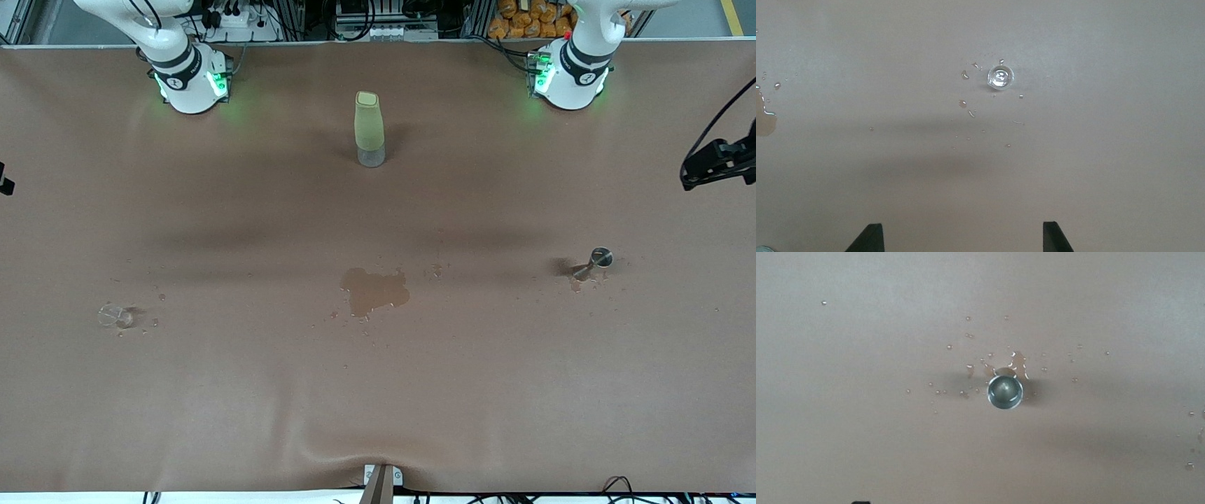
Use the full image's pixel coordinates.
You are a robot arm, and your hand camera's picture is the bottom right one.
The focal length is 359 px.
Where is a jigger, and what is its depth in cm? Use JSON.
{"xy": [1003, 391], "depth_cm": 48.4}
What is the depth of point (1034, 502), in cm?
62.8
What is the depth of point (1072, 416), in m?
0.60
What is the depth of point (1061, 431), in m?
0.61
